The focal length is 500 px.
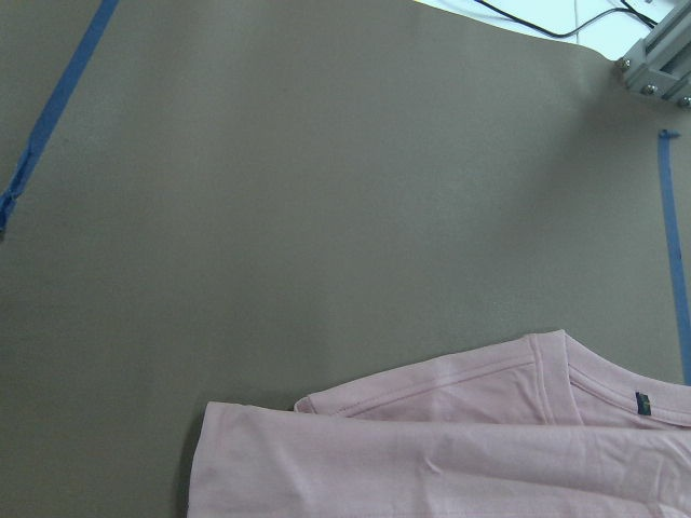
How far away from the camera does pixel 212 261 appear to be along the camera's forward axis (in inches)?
10.54

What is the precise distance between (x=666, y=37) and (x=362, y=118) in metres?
0.224

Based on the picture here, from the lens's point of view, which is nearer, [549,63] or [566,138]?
[566,138]

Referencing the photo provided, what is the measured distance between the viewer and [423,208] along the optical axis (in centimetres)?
30.7

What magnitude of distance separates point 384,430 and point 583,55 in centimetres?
33.1

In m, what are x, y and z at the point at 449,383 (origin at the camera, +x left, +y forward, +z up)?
(-0.055, 0.268, -0.065)

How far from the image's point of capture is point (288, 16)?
34.7 centimetres

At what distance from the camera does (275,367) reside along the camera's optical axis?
0.830 feet

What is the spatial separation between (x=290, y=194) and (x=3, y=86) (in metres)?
0.172

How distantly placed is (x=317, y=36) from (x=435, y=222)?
6.15 inches

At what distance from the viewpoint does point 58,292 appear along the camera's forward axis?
0.804 ft

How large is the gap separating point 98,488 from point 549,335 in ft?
0.799

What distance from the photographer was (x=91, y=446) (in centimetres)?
22.3

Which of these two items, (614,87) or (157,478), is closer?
(157,478)

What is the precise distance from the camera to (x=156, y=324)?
24.9cm

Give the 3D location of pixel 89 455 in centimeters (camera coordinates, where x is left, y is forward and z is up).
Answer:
(11.3, 22.1, -8.6)

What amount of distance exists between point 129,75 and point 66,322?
6.07 inches

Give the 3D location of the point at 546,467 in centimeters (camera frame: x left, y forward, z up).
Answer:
(-10.4, 26.1, -10.7)

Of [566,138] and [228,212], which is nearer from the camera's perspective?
[228,212]

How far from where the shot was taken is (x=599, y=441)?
272mm

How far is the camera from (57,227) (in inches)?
10.14

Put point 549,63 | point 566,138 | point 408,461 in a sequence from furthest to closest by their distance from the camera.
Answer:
point 549,63, point 566,138, point 408,461

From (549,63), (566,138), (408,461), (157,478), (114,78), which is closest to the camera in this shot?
(157,478)
